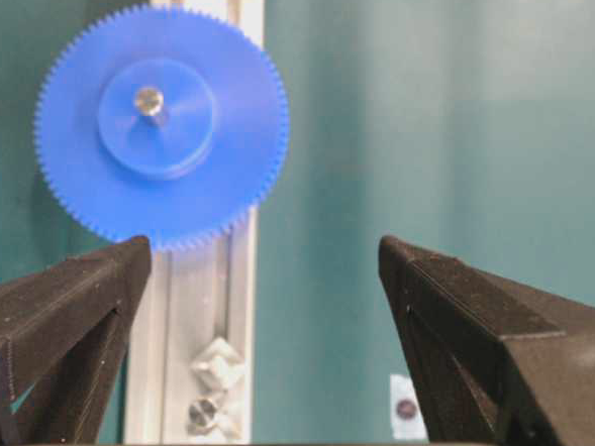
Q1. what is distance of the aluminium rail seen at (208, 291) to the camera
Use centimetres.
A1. about 33 centimetres

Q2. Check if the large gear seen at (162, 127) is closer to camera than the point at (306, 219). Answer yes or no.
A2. yes

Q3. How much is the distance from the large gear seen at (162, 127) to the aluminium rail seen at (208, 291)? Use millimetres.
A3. about 87 millimetres

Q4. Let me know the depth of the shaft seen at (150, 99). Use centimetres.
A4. about 28 centimetres

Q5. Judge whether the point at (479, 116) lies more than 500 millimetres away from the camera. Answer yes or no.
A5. no

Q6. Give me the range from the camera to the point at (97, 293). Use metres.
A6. about 0.13 metres

